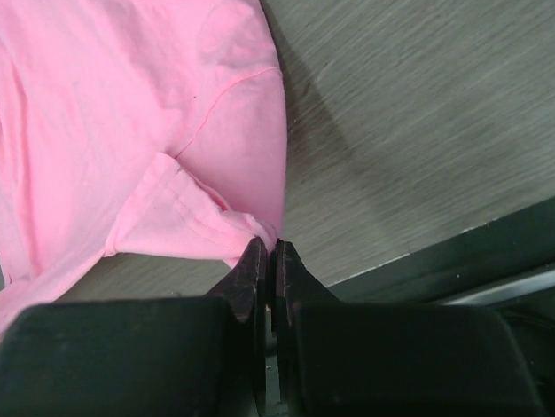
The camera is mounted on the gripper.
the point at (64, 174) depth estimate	0.41 m
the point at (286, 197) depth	0.29 m
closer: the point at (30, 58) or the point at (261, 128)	The point at (261, 128)
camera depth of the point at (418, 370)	0.03 m
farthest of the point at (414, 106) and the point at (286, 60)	The point at (286, 60)
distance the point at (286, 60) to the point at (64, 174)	0.31 m
